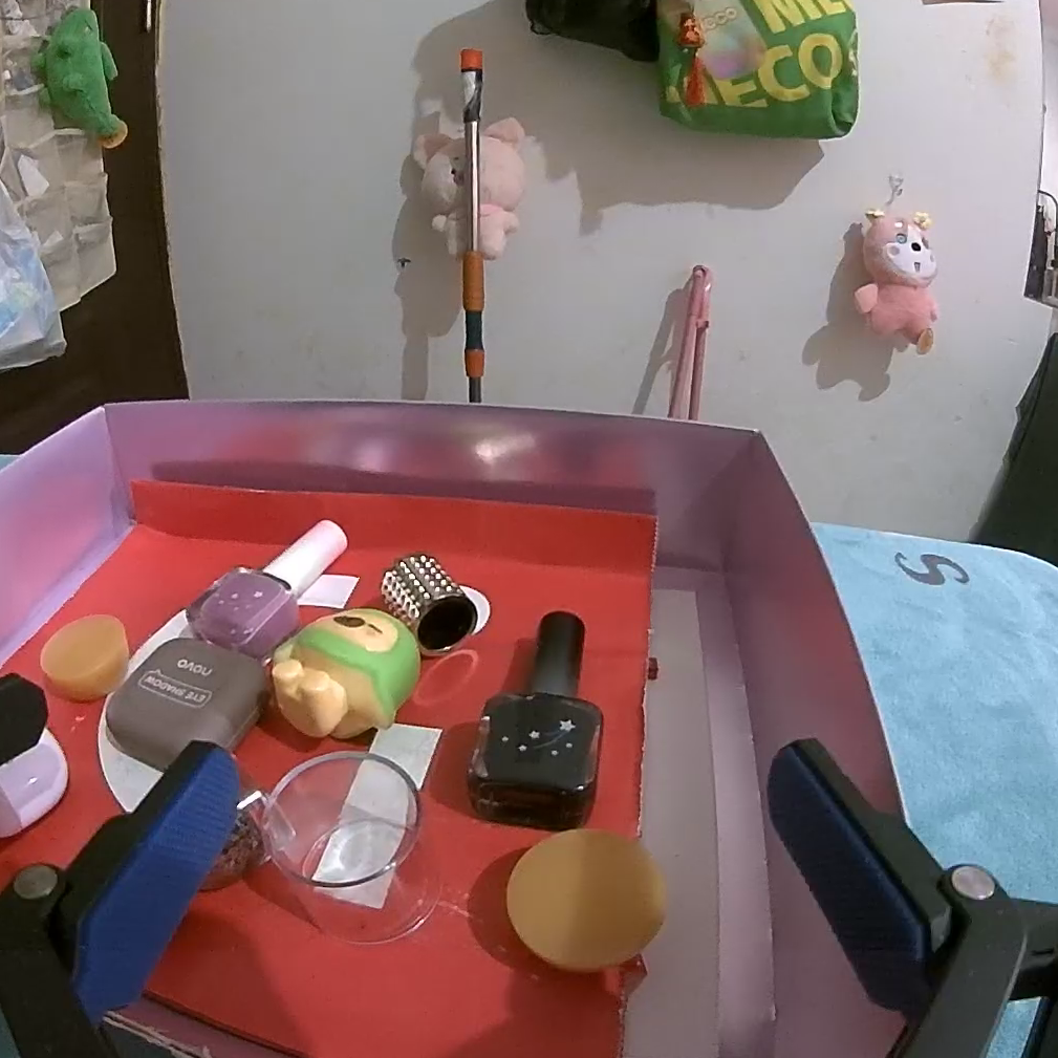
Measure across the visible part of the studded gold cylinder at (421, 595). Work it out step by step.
Physical size ≈ 3.7 cm
Edge pixels: (394, 564), (461, 641)
Size in the image = √((461 − 394)² + (641 − 564)²) = 102 px
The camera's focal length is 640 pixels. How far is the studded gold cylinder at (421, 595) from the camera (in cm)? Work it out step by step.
Distance = focal length × physical size ÷ size in the image = 640 × 3.7 ÷ 102 = 23.2 cm
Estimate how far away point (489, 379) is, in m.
1.193
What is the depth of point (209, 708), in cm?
18.1
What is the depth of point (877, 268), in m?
0.877
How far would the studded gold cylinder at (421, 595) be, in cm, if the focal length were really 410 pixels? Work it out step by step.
Distance = focal length × physical size ÷ size in the image = 410 × 3.7 ÷ 102 = 14.9 cm
